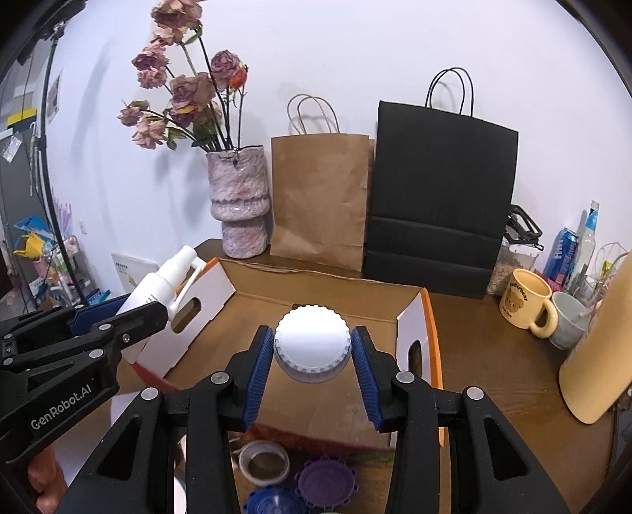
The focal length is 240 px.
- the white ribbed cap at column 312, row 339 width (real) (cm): 4
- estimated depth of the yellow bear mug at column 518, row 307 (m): 0.30
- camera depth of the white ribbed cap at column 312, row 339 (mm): 112
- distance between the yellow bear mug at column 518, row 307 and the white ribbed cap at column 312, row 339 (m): 0.41
